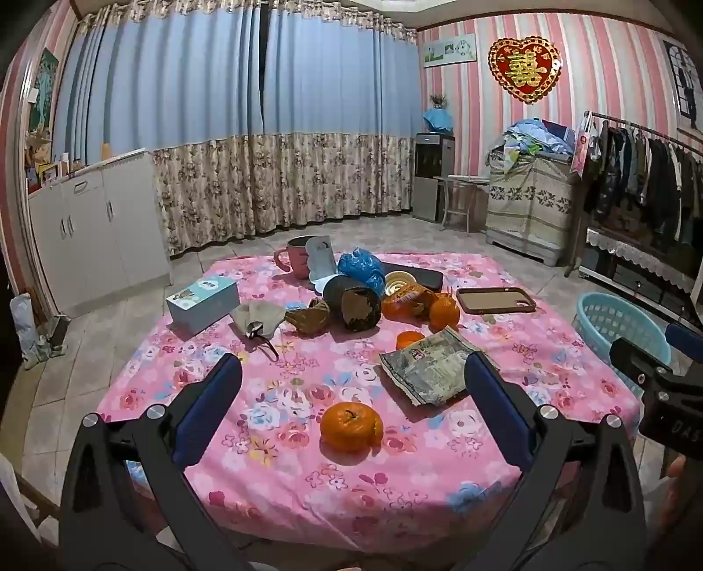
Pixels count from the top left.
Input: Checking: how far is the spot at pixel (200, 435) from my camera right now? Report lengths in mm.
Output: It's 68 millimetres away.
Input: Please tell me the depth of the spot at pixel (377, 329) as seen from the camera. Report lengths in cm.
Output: Around 38.8 centimetres.
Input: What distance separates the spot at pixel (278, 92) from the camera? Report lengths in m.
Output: About 2.007 metres from the camera.
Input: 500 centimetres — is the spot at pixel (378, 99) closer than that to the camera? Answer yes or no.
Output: Yes.
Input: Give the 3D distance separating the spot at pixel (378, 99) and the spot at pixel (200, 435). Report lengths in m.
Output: They're about 3.234 metres apart.
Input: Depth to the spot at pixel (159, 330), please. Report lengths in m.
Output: Maybe 0.361 metres.
